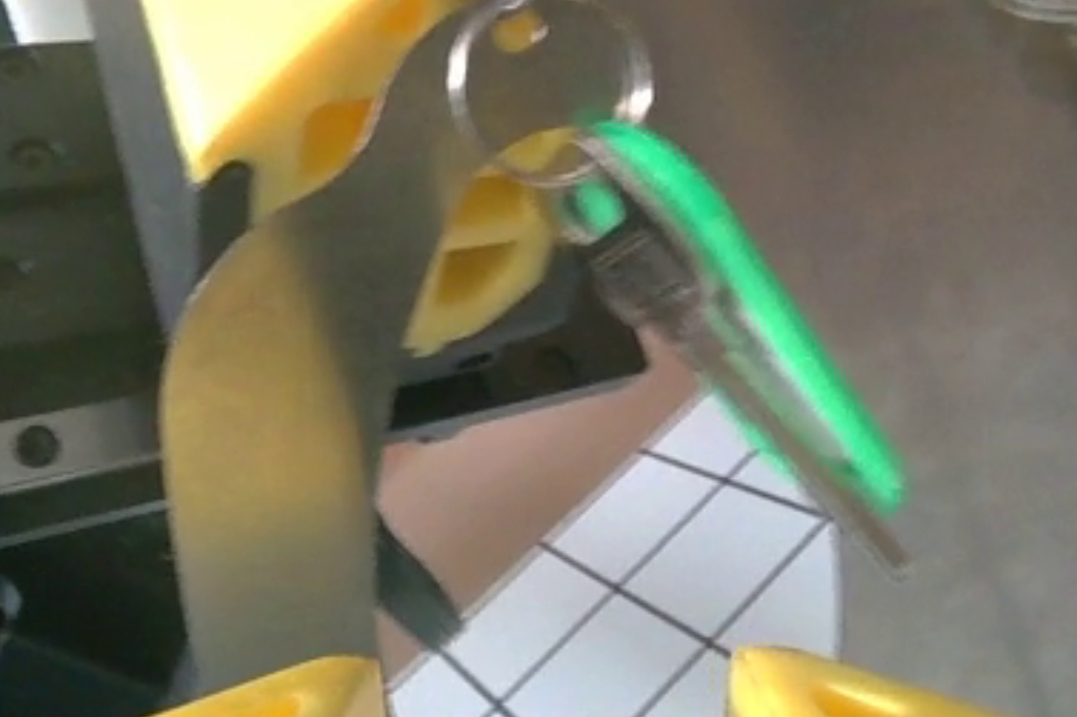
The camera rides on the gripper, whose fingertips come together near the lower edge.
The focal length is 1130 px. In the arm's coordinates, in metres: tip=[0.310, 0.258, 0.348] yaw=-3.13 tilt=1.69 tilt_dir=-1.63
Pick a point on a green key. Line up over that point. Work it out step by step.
Green key: pixel (738, 327)
Going straight down, the gripper lands: below the image
Offset right in the image ≈ 0.027 m
Offset up in the image ≈ 0.020 m
Image right, in the arm's axes = (cos(yaw), sin(yaw)) = (cos(-3.13), sin(-3.13)) = (-1.000, -0.012)
Image up, in the arm's axes = (-sin(yaw), cos(yaw)) = (0.012, -1.000)
Move = offset right · image right + offset up · image up = 0.027 · (-1.000, -0.012) + 0.020 · (0.012, -1.000) = (-0.027, -0.020) m
Target = tip + move = (0.310, 0.258) + (-0.027, -0.020) = (0.283, 0.238) m
Length of the move = √((-0.027)² + (-0.020)²) = 0.034 m
Lined up before the move (within 0.02 m)? 0.034 ≥ 0.02, so no
